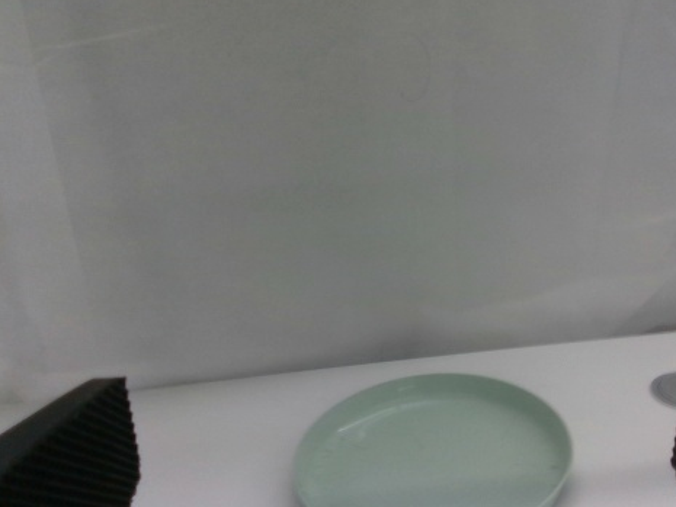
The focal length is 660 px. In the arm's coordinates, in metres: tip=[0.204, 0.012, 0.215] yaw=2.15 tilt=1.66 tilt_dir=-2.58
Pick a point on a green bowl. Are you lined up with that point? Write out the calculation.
Green bowl: pixel (436, 448)
Spot straight below the gripper: below the picture
Error right in the picture ≈ 0.010 m
Error up in the picture ≈ 0.308 m
Picture right, in the arm's axes = (cos(yaw), sin(yaw)) = (cos(2.15), sin(2.15)) = (-0.547, 0.837)
Picture up, in the arm's axes = (-sin(yaw), cos(yaw)) = (-0.837, -0.547)
Move = error right * picture right + error up * picture up = 0.010 * (-0.547, 0.837) + 0.308 * (-0.837, -0.547) = (-0.263, -0.160) m
Goal = tip + move = (0.204, 0.012) + (-0.263, -0.160) = (-0.059, -0.148) m
Length of the move = sqrt((-0.263)^2 + (-0.160)^2) = 0.308 m
Lined up (within 0.02 m)? 0.308 >= 0.02, so no
